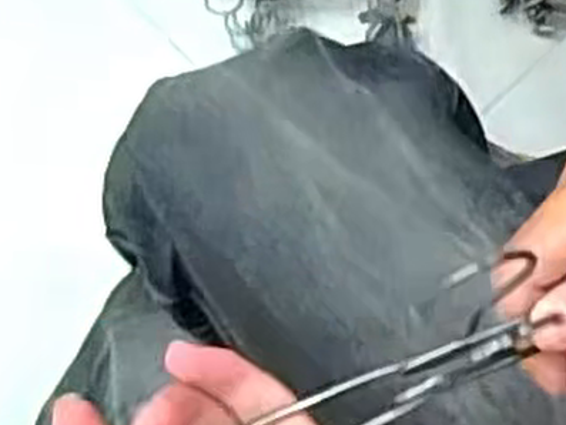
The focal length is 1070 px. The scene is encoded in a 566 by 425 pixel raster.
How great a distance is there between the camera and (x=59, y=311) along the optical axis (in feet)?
3.555

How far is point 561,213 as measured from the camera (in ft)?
1.113

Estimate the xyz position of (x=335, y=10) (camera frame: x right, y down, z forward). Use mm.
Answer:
(51, -197, 1046)

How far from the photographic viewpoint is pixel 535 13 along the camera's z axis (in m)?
1.017

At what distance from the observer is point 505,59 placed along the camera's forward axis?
103.1 centimetres

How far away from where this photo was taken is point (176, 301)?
1.624ft

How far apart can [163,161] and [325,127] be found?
72mm

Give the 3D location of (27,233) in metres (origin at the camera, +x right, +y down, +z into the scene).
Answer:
(-0.254, 0.019, 1.175)

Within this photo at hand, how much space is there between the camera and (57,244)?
1124 millimetres

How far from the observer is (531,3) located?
101.4 cm

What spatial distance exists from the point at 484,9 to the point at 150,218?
0.649 m

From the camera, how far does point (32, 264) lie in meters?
1.166

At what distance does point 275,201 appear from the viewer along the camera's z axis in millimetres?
448

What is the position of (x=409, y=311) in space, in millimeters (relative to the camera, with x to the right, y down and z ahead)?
(50, 39, 421)

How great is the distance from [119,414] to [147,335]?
0.047m
